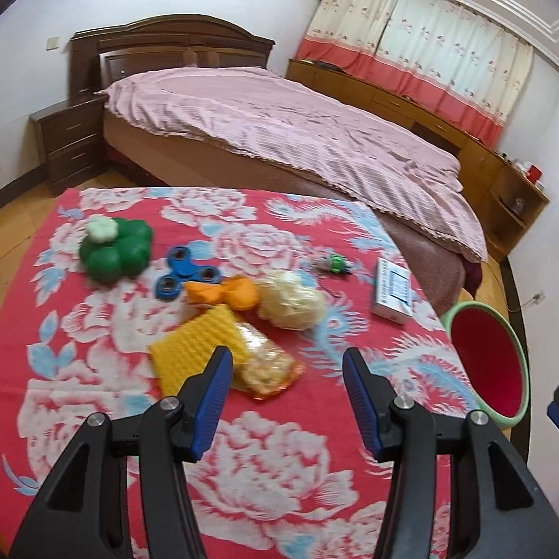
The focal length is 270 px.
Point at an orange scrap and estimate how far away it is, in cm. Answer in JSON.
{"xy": [225, 293], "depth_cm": 22.6}
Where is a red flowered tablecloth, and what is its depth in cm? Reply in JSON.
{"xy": [294, 465], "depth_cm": 17.6}
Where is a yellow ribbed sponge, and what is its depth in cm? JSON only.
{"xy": [195, 353], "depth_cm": 19.0}
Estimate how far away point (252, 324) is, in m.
0.25
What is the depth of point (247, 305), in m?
0.22
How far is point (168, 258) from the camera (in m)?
0.27
